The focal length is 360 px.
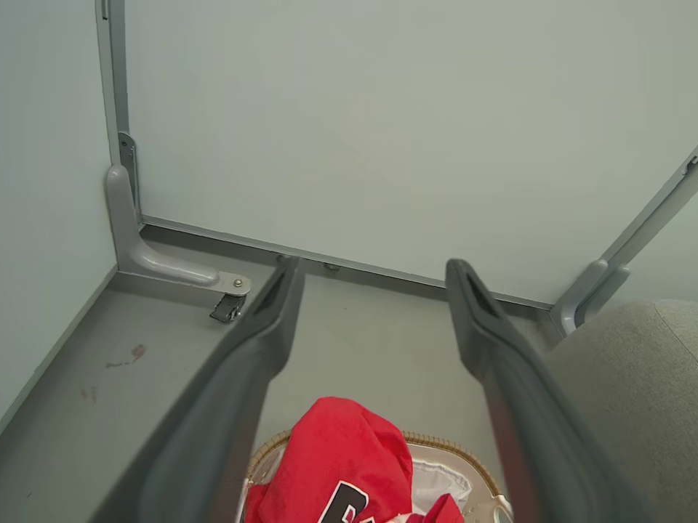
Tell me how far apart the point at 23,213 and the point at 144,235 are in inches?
16.58

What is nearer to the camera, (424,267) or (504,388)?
(504,388)

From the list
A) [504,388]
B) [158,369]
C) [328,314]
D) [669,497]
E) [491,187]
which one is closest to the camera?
[504,388]

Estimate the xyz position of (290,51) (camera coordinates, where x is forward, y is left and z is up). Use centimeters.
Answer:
(49.9, 8.3, 30.3)

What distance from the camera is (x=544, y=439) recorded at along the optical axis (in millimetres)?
57

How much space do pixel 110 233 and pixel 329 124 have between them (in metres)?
0.374

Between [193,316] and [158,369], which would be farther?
[193,316]

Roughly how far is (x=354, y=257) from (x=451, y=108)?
1.136ft

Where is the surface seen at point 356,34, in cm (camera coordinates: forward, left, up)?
(48.5, -1.2, 32.3)

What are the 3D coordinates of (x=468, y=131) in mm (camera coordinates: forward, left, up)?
(576, -203, 219)

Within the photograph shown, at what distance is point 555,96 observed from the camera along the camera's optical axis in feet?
1.764

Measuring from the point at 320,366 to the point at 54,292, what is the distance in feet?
1.319

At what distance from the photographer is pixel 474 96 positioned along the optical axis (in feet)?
1.769

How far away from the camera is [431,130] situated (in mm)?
574

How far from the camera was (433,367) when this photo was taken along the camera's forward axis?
0.710 metres

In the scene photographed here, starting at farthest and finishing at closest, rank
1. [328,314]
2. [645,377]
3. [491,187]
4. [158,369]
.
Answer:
1. [328,314]
2. [491,187]
3. [158,369]
4. [645,377]

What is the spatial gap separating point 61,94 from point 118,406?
40.8cm

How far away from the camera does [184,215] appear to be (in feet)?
2.236

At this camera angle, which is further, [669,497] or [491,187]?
[491,187]

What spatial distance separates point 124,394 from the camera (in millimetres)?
523

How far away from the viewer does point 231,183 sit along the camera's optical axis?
0.637 meters

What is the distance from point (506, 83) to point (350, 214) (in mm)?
344

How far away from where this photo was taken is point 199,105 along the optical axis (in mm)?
548
